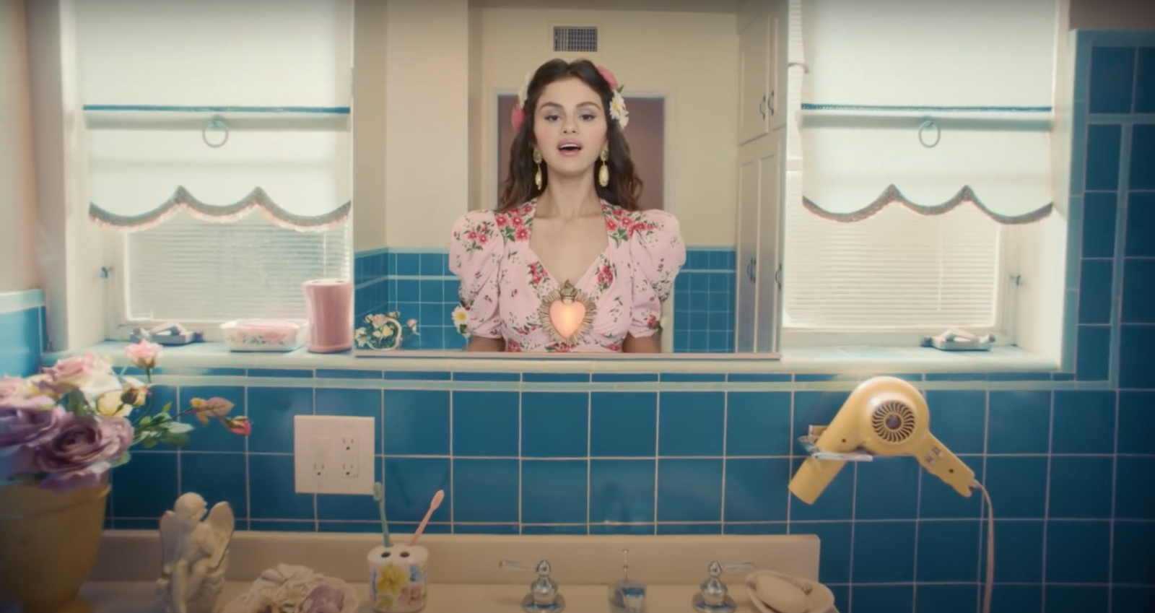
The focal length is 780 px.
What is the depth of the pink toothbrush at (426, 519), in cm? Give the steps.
Edges: (443, 489), (409, 545)
Actual size across the line of sight ~ 9.1 cm
Size in the image = sqrt((443 - 409)**2 + (545 - 489)**2) = 66 px
Distance = focal length * actual size / size in the image = 780 * 9.1 / 66 = 107.5 cm
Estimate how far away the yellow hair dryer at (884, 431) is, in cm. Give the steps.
Edges: (788, 487), (975, 479)
Actual size across the line of sight ~ 26.4 cm
Size in the image = sqrt((975 - 788)**2 + (487 - 479)**2) = 187 px
Distance = focal length * actual size / size in the image = 780 * 26.4 / 187 = 110.1 cm
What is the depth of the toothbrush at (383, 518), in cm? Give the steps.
Edges: (377, 481), (386, 547)
Actual size across the line of sight ~ 9.2 cm
Size in the image = sqrt((386 - 377)**2 + (547 - 481)**2) = 67 px
Distance = focal length * actual size / size in the image = 780 * 9.2 / 67 = 107.1 cm
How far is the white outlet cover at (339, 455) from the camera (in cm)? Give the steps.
Edges: (294, 455), (374, 455)
Actual size across the line of sight ~ 11.9 cm
Size in the image = 374 - 294 = 80 px
Distance = focal length * actual size / size in the image = 780 * 11.9 / 80 = 116.0 cm
